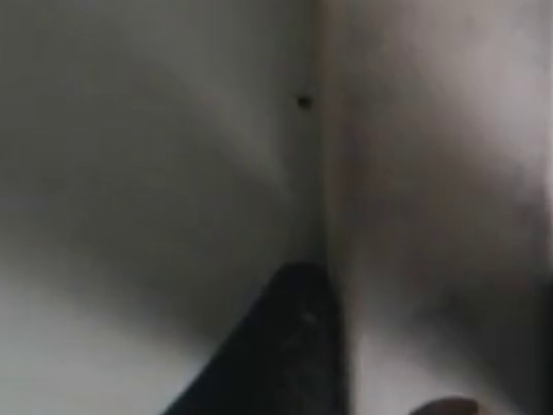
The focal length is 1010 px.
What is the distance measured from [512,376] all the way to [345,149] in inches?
1.29

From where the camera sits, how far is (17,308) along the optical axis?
125 mm

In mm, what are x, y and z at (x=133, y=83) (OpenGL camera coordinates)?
(-15, 13, -110)

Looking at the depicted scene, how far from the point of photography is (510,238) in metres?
0.105

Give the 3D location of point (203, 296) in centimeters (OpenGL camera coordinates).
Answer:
(-0.8, -1.0, -12.4)

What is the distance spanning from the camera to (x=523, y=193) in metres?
0.103

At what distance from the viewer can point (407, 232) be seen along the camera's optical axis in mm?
105

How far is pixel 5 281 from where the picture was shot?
0.123 metres

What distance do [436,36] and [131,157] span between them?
38 mm

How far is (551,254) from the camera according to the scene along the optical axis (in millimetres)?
108

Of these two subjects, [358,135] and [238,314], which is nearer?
[358,135]

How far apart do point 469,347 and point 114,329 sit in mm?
42

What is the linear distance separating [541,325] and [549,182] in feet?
0.055

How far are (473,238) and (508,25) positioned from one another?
23mm

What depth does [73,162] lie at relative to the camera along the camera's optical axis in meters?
0.115

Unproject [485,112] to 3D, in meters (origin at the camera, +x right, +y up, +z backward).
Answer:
(0.021, 0.009, -0.099)

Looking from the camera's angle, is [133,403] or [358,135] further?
[133,403]

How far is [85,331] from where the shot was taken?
127 mm

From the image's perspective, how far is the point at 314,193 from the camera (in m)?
0.117

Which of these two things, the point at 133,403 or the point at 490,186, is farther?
the point at 133,403
